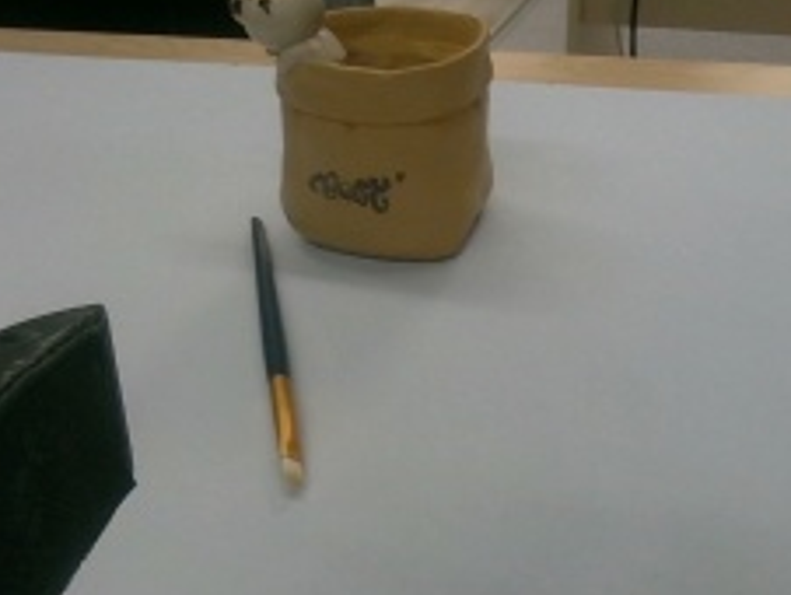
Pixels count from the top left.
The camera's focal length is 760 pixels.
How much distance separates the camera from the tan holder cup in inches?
Close to 10.6in.
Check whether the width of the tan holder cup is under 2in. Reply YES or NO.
NO.
